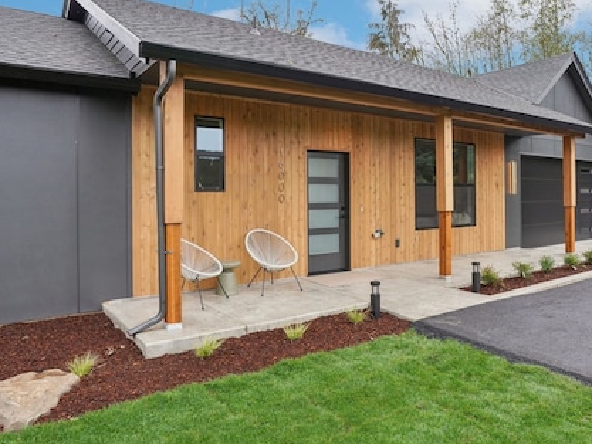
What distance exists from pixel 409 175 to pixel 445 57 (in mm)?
14076

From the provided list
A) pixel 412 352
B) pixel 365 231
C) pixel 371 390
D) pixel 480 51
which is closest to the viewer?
pixel 371 390

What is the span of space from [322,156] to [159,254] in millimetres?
3485

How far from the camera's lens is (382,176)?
7590mm

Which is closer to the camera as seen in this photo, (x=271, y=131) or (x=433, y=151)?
(x=271, y=131)

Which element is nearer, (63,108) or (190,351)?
(190,351)

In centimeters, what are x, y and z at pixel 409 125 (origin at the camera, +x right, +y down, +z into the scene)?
(210, -178, 793)

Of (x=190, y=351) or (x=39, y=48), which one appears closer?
(x=190, y=351)

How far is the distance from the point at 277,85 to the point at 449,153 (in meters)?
2.98

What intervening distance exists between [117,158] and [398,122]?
4.77m

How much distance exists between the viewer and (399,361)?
140 inches

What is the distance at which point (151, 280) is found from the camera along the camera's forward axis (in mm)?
5484

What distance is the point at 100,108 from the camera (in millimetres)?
5147

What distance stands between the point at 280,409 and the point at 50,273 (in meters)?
3.33

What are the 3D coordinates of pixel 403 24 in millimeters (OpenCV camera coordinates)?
(4860, -8850, 19183)

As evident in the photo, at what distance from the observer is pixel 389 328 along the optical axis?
4.43 metres

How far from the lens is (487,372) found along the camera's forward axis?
332cm

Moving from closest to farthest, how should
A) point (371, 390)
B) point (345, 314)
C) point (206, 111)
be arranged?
point (371, 390)
point (345, 314)
point (206, 111)

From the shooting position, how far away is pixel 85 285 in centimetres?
514

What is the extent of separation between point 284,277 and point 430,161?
3804 millimetres

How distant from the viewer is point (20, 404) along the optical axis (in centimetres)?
298

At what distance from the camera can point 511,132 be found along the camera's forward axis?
910 centimetres

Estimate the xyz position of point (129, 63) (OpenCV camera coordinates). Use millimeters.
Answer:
(-1830, -1775, 5023)
